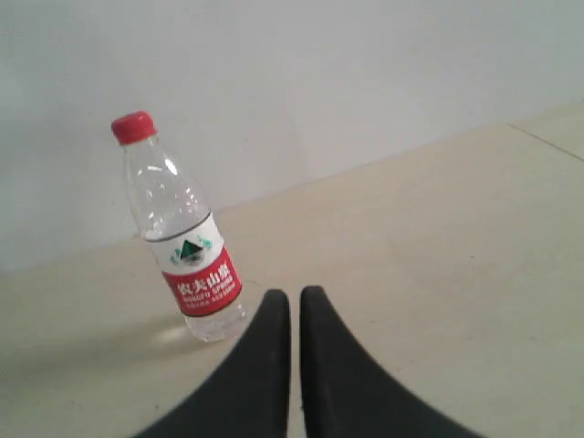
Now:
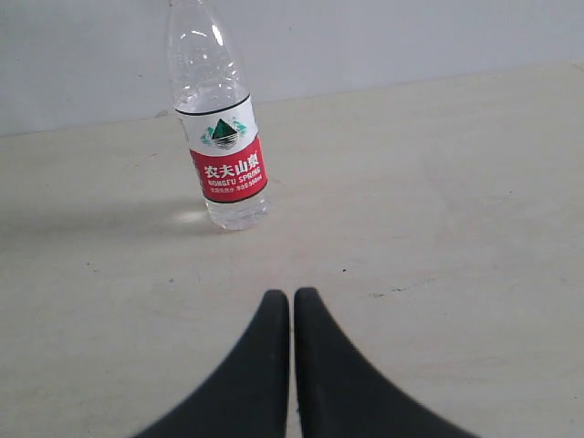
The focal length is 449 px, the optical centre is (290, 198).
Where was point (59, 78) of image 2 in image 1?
[32, 219]
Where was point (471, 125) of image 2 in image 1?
[423, 195]
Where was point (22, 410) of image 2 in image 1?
out of view
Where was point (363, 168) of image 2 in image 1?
[331, 254]
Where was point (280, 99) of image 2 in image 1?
[246, 199]
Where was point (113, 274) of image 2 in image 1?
[100, 411]
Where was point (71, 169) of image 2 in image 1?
[50, 306]
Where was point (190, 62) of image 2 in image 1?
[149, 194]
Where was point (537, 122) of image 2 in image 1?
[480, 183]
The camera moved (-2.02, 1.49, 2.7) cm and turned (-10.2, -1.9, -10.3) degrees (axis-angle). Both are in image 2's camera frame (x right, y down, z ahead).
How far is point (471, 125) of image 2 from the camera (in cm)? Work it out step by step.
Same point in image 1: (423, 195)
Lens distortion: small
Corrected for the turn = (423, 195) rotated by (10.2, 1.9, 10.3) degrees = (447, 140)
Parallax in x = 447 - 471 = -24 px
Pixels from centre = 447 - 290 = 157 px
Depth = (focal length × move right - pixels from centre × move ahead) / parallax = (449 × (-2.02) - 157 × 2.7) / (-24) = (-906.98 - 423.9) / (-24) = -1330.88 / (-24) = 55.5 cm
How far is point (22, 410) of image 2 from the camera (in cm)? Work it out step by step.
Same point in image 1: out of view, so can't triangulate
Estimated depth ≈ 30.6 cm
